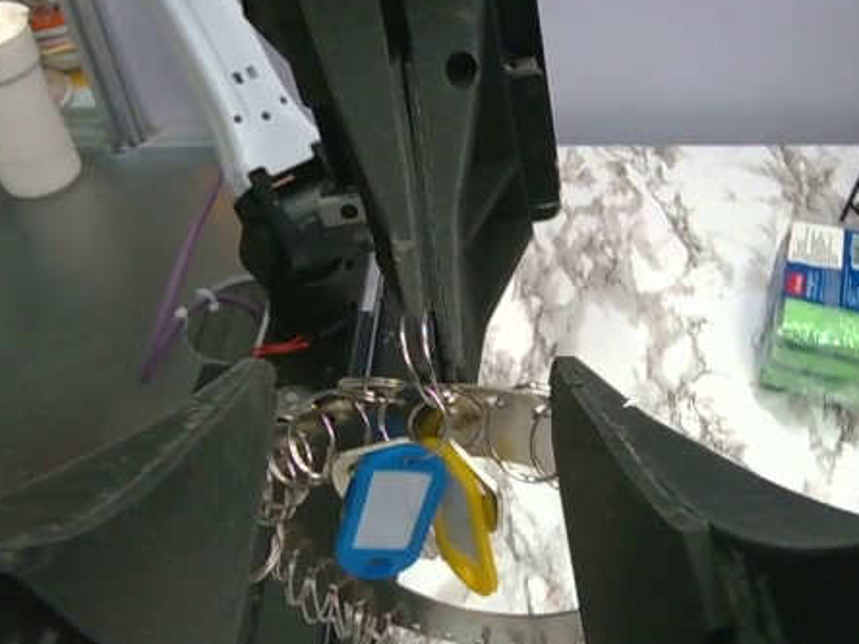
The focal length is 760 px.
If a fog effect that thickens with distance were added to this image, which of the green sponge pack or the blue tag at x=393, y=494 would stay more clearly visible?
the blue tag
A person facing toward the camera: which side of the yellow key at x=463, y=536 is the green sponge pack on for them, right or left?
left
Which direction, right or left as seen by the camera, moves the green sponge pack horizontally farther from the yellow key at x=463, y=536?
right
If the length of the green sponge pack is found by multiplying the length of the blue tag at x=393, y=494 by some factor, would a factor smaller than 1 be wrong?
yes
If both were the same real size, which would look smaller in the photo: the green sponge pack or the yellow key at x=463, y=536?
the green sponge pack
Does the blue tag at x=393, y=494 need a bigger clear spot on the shelf than the green sponge pack before the robot sets it down?
no
